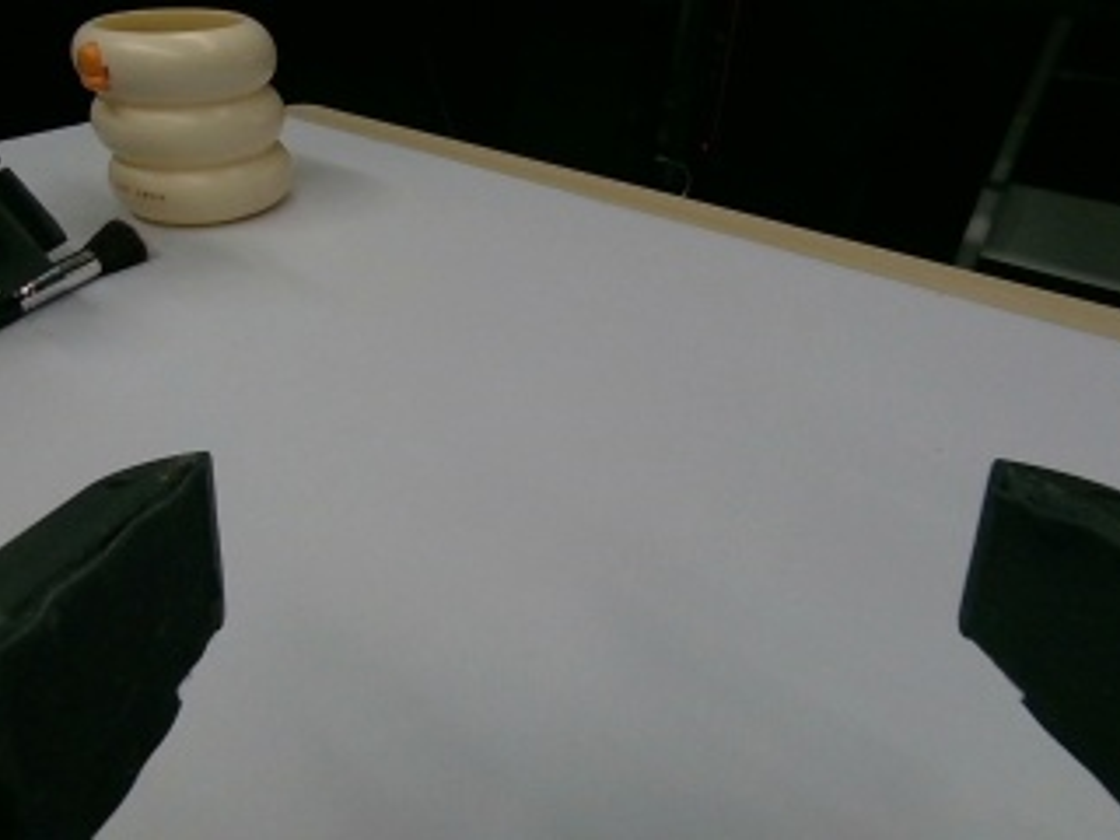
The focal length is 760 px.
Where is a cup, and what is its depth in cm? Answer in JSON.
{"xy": [176, 64], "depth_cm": 38.2}
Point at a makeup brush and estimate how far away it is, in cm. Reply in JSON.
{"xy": [113, 253], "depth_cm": 38.9}
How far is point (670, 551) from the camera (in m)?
0.238
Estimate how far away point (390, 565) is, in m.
0.233
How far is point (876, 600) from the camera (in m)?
0.223
